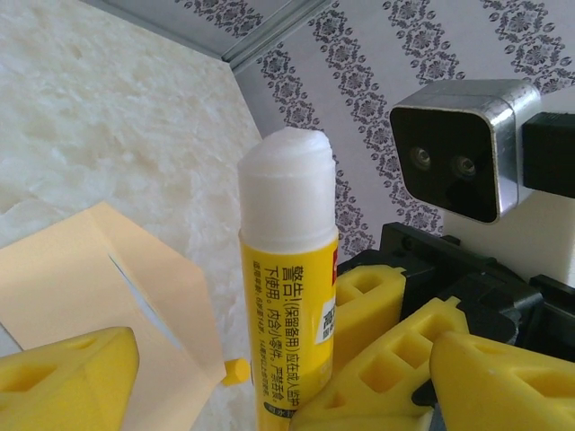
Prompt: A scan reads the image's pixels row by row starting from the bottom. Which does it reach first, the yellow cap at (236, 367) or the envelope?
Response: The yellow cap.

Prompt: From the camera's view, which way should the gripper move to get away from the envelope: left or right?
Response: Right.

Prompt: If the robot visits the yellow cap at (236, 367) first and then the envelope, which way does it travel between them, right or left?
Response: Left.

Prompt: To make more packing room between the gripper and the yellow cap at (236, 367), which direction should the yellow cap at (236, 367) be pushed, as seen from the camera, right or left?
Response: Left.

